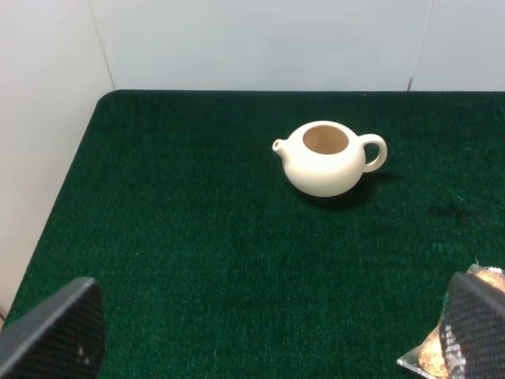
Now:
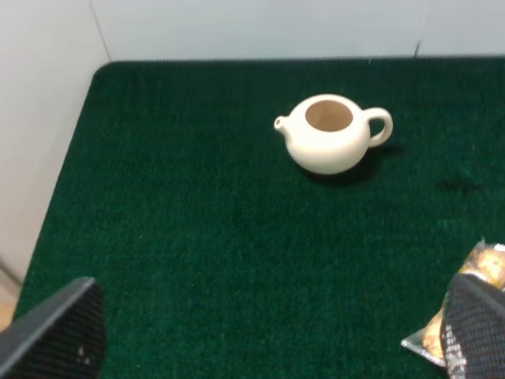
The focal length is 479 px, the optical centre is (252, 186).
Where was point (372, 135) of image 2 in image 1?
[367, 161]
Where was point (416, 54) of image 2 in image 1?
[408, 90]
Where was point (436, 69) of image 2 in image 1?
[429, 103]
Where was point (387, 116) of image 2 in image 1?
[381, 142]
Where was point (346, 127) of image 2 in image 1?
[343, 150]
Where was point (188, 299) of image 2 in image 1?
[181, 315]
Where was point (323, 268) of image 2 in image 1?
[318, 287]
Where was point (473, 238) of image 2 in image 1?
[467, 261]
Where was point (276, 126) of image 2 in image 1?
[274, 148]
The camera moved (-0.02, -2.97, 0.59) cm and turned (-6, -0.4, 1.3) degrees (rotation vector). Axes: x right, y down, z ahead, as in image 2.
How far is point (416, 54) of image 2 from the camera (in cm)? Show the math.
Match in image 1: (408, 90)
Lens distortion: small
Without the rotation = (408, 90) rotated by (6, 0.4, -1.3) degrees = (413, 33)
Shift in y = 33 − 54 = -21 px
Pixels from centre = 33 − 186 = -153 px
Depth = (focal length × move down − pixels from centre × move ahead) / shift = (479 × (-2.97) − (-153) × 0.59) / (-21) = (-1422.63 − (-90.27)) / (-21) = -1332.36 / (-21) = 63.4 cm
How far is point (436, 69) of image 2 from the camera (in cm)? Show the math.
Match in image 1: (429, 103)
Lens distortion: small
Without the rotation = (429, 103) rotated by (6, 0.4, -1.3) degrees = (435, 46)
Shift in y = 46 − 69 = -23 px
Pixels from centre = 46 − 186 = -140 px
Depth = (focal length × move down − pixels from centre × move ahead) / shift = (479 × (-2.97) − (-140) × 0.59) / (-23) = (-1422.63 − (-82.6)) / (-23) = -1340.03 / (-23) = 58.3 cm
